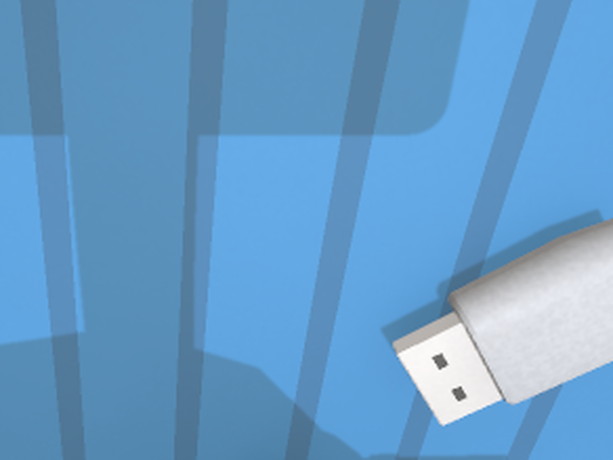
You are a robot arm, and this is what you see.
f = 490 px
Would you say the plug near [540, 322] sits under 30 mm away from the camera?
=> no
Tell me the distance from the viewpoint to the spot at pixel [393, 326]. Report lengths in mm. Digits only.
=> 68
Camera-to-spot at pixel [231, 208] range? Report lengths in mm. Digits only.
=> 61
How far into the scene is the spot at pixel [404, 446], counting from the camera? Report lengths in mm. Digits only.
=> 76
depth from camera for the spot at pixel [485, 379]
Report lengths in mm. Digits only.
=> 64
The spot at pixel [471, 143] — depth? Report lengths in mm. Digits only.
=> 60
